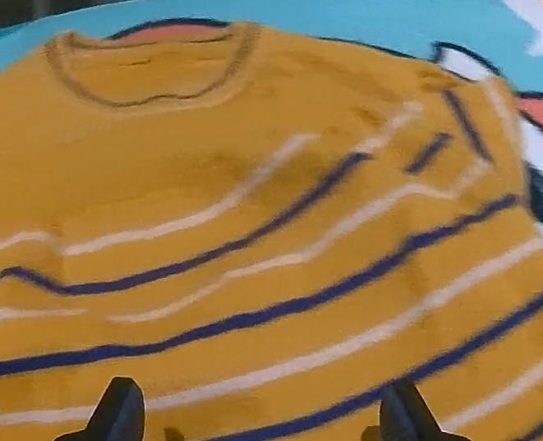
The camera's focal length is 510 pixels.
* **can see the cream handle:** false
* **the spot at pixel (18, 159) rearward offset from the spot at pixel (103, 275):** 4 cm
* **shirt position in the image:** (186, 266)
